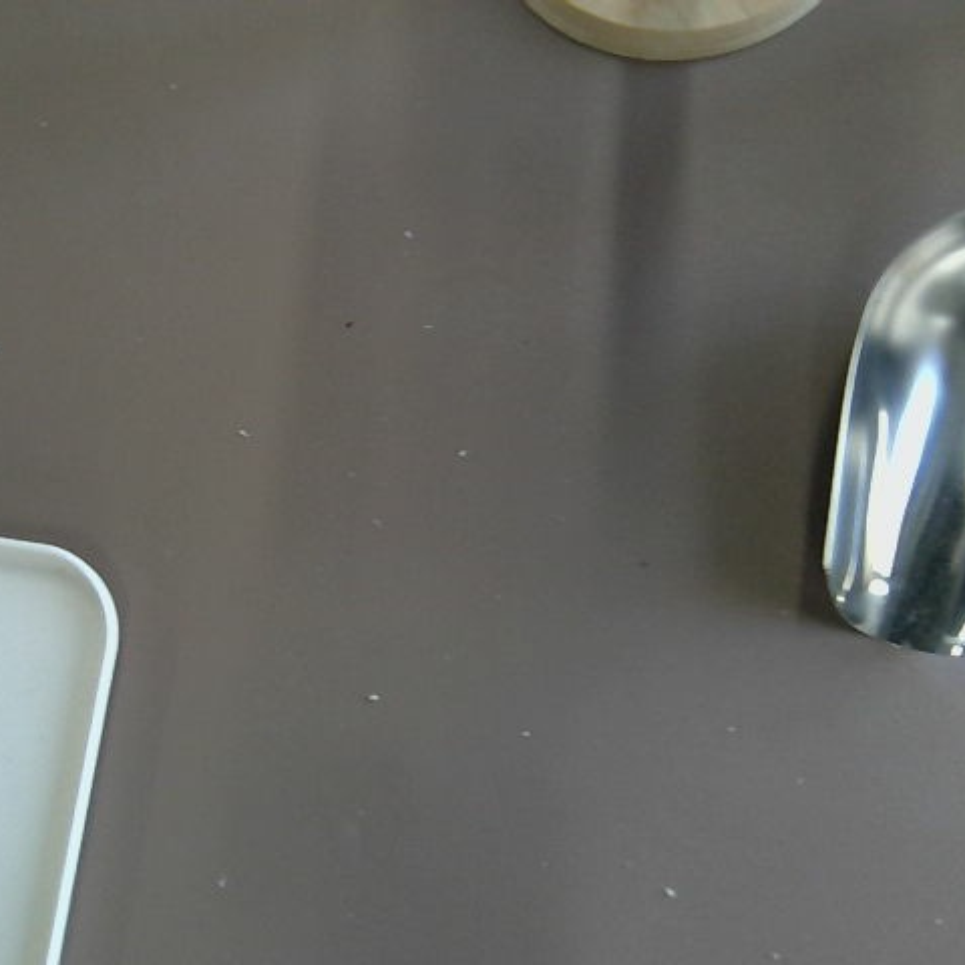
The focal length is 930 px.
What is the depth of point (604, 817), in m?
0.32
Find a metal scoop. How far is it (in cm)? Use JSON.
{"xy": [919, 551], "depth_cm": 30.3}
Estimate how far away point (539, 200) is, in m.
0.36
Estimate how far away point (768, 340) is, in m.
0.34
